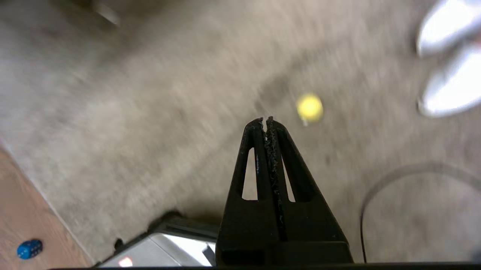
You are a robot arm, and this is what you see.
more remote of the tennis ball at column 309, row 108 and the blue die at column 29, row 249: The blue die.
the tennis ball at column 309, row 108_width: 6.4 centimeters.
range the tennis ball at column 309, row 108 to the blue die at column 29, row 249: 103.8 centimeters.
